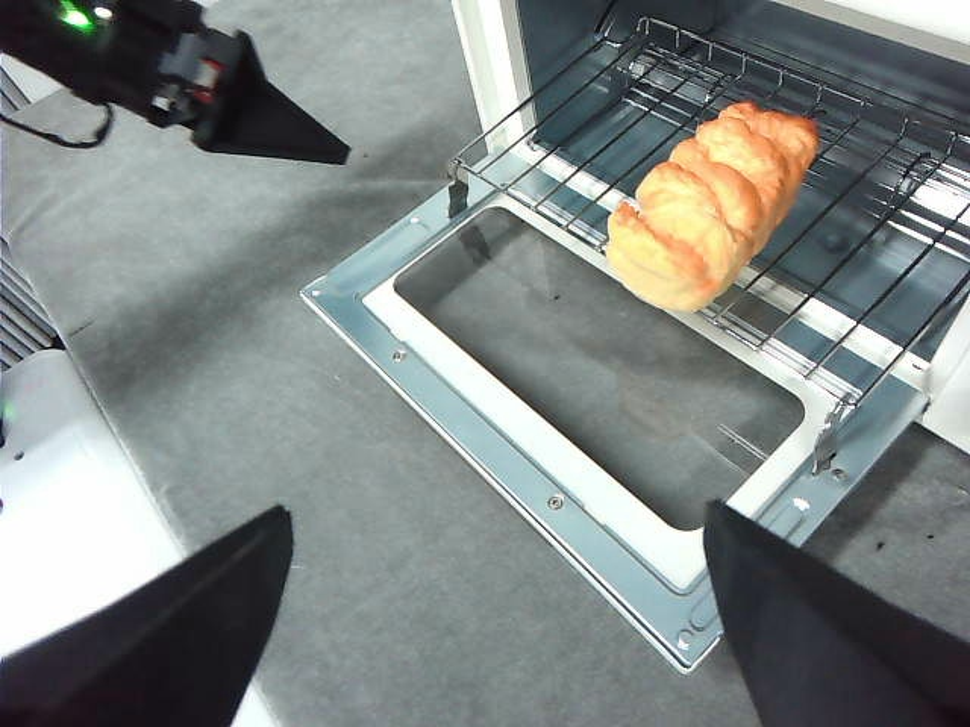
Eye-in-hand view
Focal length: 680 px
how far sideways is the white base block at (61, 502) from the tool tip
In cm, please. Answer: 25.6 cm to the left or so.
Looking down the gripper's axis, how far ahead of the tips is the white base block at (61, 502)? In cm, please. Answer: Roughly 24.2 cm ahead of the tips.
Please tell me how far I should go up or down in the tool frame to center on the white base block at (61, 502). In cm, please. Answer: Move the gripper 15.1 cm down.
